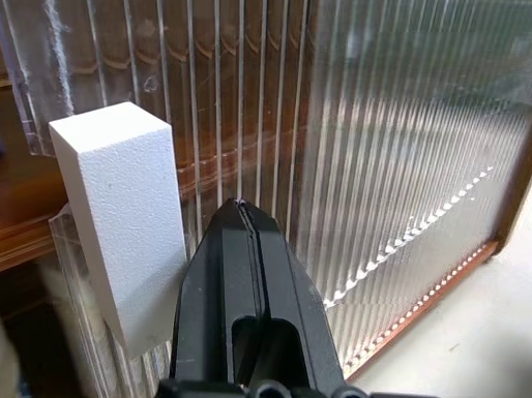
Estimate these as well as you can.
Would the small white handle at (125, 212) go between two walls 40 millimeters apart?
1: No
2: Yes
2
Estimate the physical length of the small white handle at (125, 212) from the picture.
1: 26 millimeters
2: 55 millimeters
2
